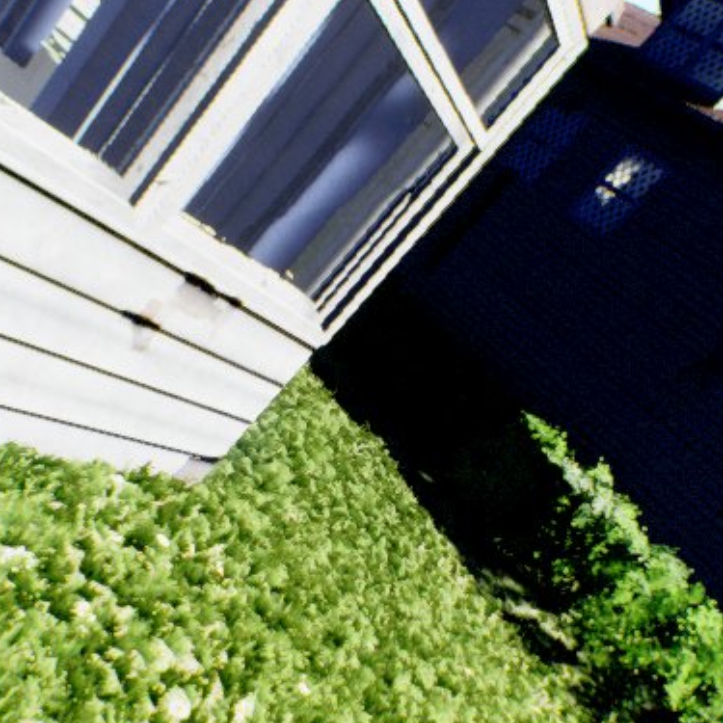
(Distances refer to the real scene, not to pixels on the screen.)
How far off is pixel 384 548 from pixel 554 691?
2231 millimetres

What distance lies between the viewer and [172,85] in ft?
7.36

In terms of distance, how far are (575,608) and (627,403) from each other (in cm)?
513

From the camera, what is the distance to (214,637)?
216 cm

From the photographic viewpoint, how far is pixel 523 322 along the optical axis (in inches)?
471

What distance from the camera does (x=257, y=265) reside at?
8.68ft

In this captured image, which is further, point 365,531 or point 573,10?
point 365,531

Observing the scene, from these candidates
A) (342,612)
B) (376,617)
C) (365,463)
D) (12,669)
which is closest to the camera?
(12,669)

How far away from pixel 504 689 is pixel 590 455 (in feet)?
22.9

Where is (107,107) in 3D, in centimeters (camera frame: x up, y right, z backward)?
(82, -84, -223)

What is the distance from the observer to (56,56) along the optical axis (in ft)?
18.6

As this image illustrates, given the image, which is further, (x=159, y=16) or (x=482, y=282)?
(x=482, y=282)

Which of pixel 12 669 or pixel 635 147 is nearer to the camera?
pixel 12 669

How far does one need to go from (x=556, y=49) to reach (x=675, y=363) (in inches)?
358

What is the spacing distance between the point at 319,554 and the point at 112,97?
2317 mm

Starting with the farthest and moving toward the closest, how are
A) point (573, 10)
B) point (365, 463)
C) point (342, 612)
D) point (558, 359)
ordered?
point (558, 359) > point (365, 463) > point (342, 612) > point (573, 10)

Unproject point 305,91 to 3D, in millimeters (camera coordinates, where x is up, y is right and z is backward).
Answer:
(1025, -214, -2605)

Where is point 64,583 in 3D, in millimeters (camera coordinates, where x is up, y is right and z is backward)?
(-713, -944, -1904)

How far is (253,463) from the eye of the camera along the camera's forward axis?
3.68 meters

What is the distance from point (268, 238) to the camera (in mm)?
2619

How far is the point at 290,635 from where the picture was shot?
8.15 ft

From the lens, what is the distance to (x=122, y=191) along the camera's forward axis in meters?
1.95

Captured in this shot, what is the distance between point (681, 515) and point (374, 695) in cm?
862
